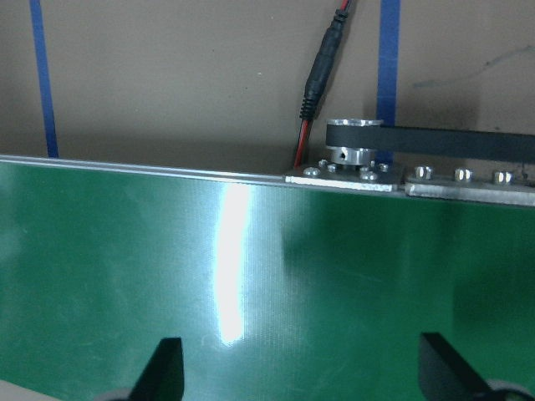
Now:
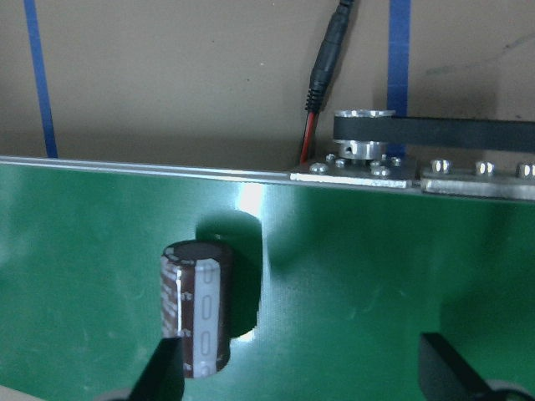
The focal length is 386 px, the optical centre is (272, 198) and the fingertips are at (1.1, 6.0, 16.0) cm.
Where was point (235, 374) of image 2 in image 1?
[228, 367]
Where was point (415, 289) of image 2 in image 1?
[397, 282]
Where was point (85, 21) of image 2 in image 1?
[90, 27]
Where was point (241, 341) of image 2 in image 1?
[234, 335]
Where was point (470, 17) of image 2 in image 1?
[453, 35]
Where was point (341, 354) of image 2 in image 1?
[330, 344]
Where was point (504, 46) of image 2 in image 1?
[485, 63]
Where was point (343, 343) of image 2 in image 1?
[332, 333]
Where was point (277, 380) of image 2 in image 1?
[269, 370]
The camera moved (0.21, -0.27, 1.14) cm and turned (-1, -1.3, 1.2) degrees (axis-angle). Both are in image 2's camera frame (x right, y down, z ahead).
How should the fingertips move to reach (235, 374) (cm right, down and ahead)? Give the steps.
In image 1: (228, 367)
Lens distortion: small
Without the rotation = (228, 367) rotated by (1, 1.3, -1.2) degrees = (241, 359)
Parallax in y = 359 - 374 = -15 px
Pixels from centre = 359 - 198 = 161 px
Depth = (focal length * move down - pixels from centre * move ahead) / parallax = (386 * (-0.27) - 161 * 1.14) / (-15) = (-104.22 - 183.54) / (-15) = -287.76 / (-15) = 19.2 cm
Right of the camera = (x - centre x) * depth / focal length = (235 - 272) * 19.2 / 386 = -1.8 cm
Down from the camera = (y - centre y) * depth / focal length = (374 - 198) * 19.2 / 386 = 8.8 cm
From the fingertips = (right, down, depth) - fingertips = (-1.8, 8.8, 19.2) - (1.1, 6.0, 16.0) = (-2.9, 2.8, 3.2) cm
Would the fingertips close on that exact spot? no
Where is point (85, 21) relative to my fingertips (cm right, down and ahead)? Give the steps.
In image 1: (90, 27)
Lens distortion: small
Without the rotation = (90, 27) rotated by (1, 1.3, -1.2) degrees = (96, 24)
Parallax in x = 96 - 85 = 11 px
Pixels from centre = 96 - 272 = -176 px
Depth = (focal length * move right - pixels from centre * move ahead) / parallax = (386 * 0.21 - (-176) * 1.14) / 11 = (81.06 - (-200.64)) / 11 = 281.7 / 11 = 25.6 cm
Right of the camera = (x - centre x) * depth / focal length = (85 - 272) * 25.6 / 386 = -12.4 cm
Down from the camera = (y - centre y) * depth / focal length = (21 - 198) * 25.6 / 386 = -11.7 cm
From the fingertips = (right, down, depth) - fingertips = (-12.4, -11.7, 25.6) - (1.1, 6.0, 16.0) = (-13.5, -17.7, 9.6) cm
Would the fingertips close on that exact spot? no
